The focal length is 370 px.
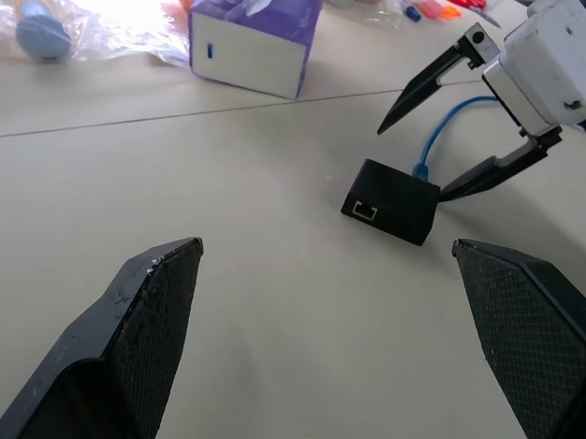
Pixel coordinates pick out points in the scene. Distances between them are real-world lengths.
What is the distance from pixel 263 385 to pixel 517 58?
178mm

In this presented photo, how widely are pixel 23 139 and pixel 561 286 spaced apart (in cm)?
24.6

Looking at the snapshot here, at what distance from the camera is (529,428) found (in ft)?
0.217

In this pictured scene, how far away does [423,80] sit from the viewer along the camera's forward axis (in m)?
0.231

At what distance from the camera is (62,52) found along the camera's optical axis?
257 millimetres

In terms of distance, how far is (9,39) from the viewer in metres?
0.244

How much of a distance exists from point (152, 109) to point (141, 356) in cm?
21.5

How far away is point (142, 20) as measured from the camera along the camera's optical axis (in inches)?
11.22

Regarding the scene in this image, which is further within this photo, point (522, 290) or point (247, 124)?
point (247, 124)

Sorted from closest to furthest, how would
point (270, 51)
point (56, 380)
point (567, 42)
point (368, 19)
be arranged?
1. point (56, 380)
2. point (567, 42)
3. point (270, 51)
4. point (368, 19)

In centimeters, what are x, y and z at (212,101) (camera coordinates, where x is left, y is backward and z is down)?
(5.7, -26.6, -8.5)

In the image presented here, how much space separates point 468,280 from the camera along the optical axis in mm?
95

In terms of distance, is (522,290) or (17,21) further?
(17,21)

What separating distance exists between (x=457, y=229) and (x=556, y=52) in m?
0.107

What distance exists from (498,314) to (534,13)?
0.153 meters

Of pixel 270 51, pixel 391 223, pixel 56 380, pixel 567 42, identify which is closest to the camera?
pixel 56 380

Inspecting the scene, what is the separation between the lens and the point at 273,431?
0.404ft

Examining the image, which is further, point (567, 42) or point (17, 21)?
point (17, 21)

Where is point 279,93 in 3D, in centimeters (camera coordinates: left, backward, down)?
(1.0, -28.5, -9.7)

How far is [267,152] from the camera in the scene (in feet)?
0.789

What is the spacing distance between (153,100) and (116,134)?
0.045 m

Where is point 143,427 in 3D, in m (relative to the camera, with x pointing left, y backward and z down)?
(0.026, -0.064, 0.037)

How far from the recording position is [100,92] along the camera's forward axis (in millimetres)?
246
